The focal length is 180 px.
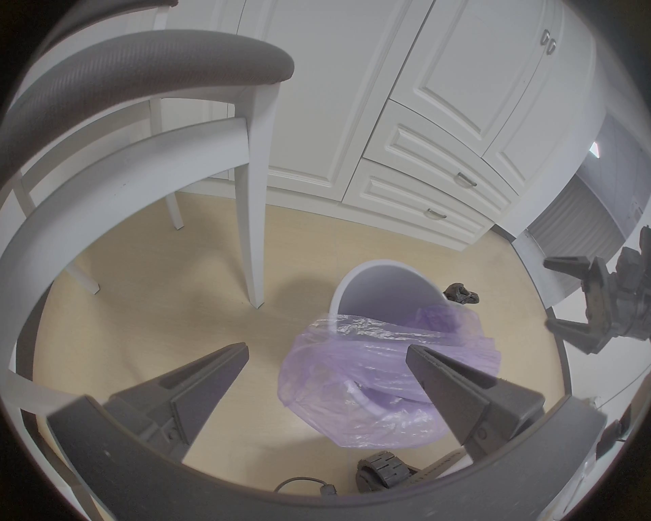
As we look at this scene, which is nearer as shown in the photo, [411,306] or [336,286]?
[411,306]

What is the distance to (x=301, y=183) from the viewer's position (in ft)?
1.79

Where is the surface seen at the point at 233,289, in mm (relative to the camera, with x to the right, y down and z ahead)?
(-231, 71, 408)

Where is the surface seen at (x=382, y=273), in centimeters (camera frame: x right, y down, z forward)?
(9.3, 2.0, 28.2)

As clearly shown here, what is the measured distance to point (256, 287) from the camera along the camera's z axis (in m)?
0.32

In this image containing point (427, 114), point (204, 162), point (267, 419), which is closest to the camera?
point (204, 162)

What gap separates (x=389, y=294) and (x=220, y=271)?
1.359 ft

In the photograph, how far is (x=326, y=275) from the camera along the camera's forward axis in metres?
0.52

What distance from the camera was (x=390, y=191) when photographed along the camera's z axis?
573 millimetres

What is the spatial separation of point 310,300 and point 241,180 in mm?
357

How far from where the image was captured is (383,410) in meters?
0.14

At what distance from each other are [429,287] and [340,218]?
0.48 m

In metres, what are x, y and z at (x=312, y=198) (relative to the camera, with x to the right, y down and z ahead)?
(-0.047, -0.224, 0.604)

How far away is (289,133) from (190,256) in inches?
17.36

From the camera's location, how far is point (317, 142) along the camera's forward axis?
0.44 m

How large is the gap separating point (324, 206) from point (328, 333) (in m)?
0.54

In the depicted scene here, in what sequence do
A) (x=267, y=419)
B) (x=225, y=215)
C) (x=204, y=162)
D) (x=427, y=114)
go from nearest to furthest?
(x=204, y=162)
(x=267, y=419)
(x=427, y=114)
(x=225, y=215)

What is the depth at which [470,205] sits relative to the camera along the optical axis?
0.59 m

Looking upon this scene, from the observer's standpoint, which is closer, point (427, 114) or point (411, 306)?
point (411, 306)

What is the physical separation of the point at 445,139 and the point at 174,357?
2.974 ft

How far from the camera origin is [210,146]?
0.312ft

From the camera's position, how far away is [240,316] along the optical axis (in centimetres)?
37.7

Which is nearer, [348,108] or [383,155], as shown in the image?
[348,108]
